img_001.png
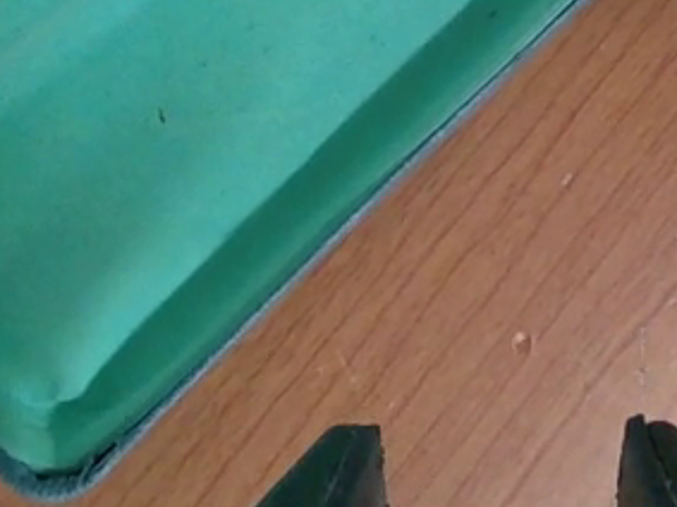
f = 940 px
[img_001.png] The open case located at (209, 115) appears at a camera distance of eighteen centimetres.
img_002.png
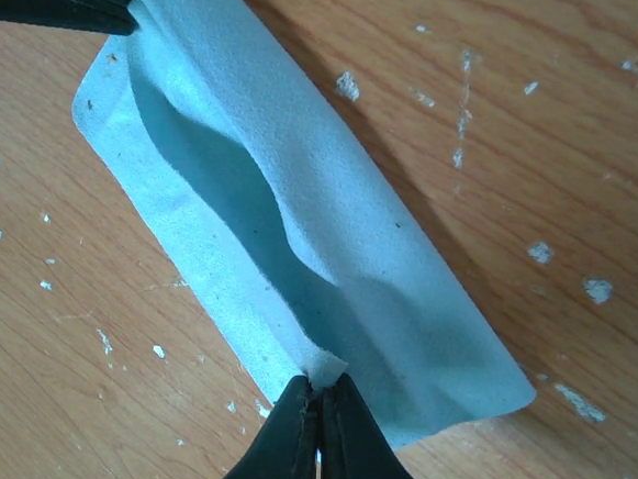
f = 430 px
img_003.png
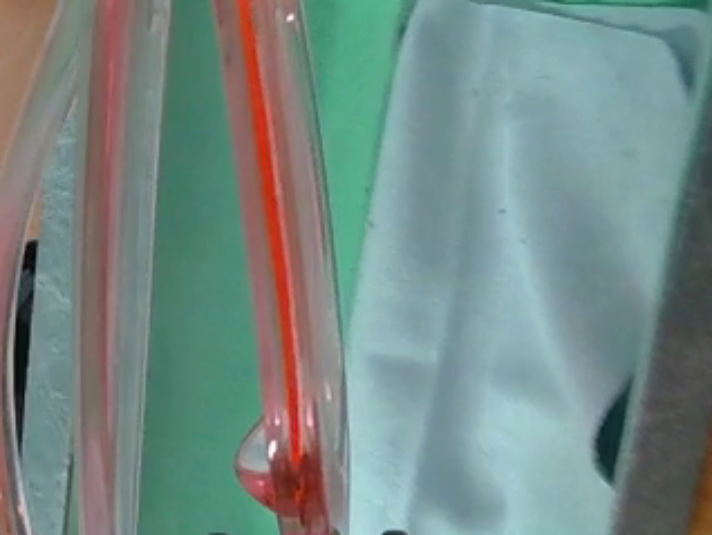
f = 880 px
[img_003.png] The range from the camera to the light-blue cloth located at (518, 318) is sixteen centimetres.
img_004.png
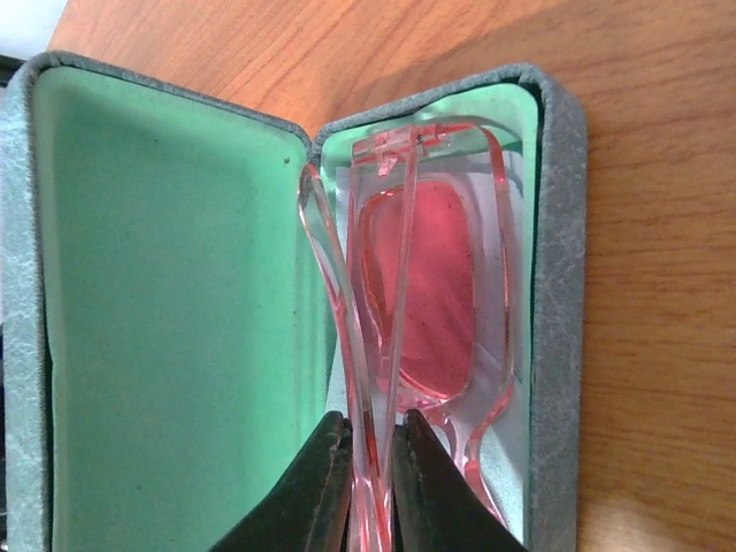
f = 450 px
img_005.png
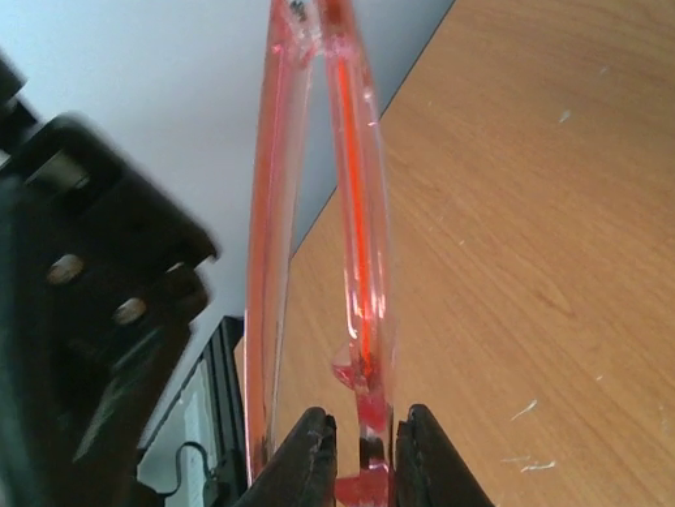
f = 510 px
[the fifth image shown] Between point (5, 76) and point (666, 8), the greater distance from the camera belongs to point (666, 8).
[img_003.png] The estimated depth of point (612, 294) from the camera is fourteen centimetres.
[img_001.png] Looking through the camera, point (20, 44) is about sixteen centimetres away.
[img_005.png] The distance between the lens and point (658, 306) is twenty-three centimetres.
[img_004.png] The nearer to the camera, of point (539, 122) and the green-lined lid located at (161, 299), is point (539, 122).
